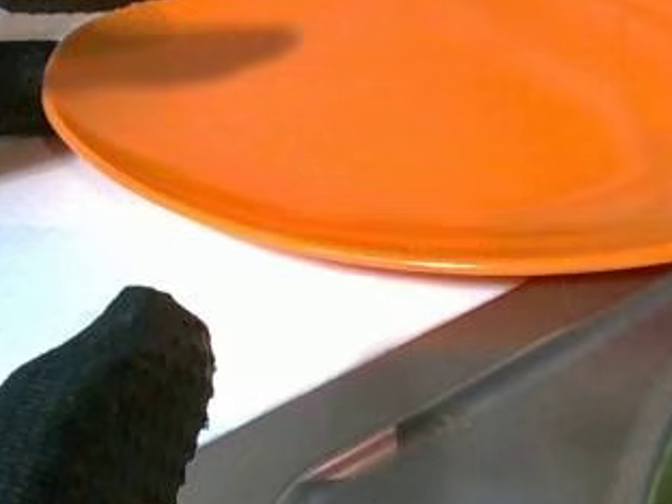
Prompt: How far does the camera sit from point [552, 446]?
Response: 15.4 centimetres.

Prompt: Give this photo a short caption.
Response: Round dish near a robot's gripper

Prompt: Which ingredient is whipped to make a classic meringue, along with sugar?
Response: Egg whites

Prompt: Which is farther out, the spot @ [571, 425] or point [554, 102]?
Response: Point [554, 102].

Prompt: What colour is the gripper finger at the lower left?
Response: The gripper finger at the lower left is black.

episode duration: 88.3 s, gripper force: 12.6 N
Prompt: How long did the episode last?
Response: The episode lasted 88.3 s.

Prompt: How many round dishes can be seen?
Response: There is one round dish in view.

